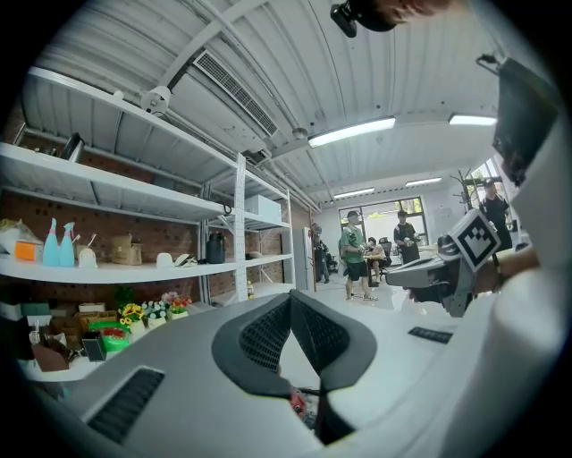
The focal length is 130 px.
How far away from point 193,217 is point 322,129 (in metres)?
2.137

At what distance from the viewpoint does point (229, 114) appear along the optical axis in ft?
3.772

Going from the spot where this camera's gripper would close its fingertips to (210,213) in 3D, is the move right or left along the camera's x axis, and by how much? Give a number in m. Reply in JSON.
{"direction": "left", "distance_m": 0.582}

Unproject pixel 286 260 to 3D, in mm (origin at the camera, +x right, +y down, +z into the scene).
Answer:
(-23, 698, 2786)

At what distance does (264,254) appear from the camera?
2379mm

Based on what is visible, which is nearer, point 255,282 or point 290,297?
point 290,297

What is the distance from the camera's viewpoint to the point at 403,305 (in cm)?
159.7

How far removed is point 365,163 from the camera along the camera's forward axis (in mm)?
2745

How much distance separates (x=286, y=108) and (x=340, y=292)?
11.601 feet

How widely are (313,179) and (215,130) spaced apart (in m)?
2.692

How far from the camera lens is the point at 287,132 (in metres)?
1.886

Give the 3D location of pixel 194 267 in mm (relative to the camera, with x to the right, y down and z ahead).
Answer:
(-531, 225, 666)

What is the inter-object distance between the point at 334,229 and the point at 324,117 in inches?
164.64

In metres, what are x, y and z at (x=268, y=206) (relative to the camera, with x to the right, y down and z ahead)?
(-0.222, -0.251, 1.555)

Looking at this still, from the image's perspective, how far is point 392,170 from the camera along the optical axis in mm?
2912

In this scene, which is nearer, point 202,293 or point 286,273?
point 202,293

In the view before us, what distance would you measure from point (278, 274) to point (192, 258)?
83.81 inches

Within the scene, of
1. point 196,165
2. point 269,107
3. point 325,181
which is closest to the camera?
point 196,165

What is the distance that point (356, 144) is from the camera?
7.055ft

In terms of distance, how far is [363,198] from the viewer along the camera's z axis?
16.545ft

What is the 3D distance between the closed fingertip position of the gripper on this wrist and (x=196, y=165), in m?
1.325

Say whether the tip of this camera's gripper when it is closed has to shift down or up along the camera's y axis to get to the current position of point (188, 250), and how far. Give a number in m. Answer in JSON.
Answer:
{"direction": "down", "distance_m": 0.175}

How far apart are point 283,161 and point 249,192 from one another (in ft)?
4.641

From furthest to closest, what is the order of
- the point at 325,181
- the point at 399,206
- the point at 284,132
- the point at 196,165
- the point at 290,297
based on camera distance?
the point at 399,206 > the point at 325,181 > the point at 284,132 > the point at 196,165 > the point at 290,297

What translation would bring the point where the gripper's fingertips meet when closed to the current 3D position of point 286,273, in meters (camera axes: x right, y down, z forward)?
(-0.031, 0.915, 2.658)

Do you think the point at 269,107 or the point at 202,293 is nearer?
the point at 202,293

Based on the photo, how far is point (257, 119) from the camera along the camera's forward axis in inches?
51.30
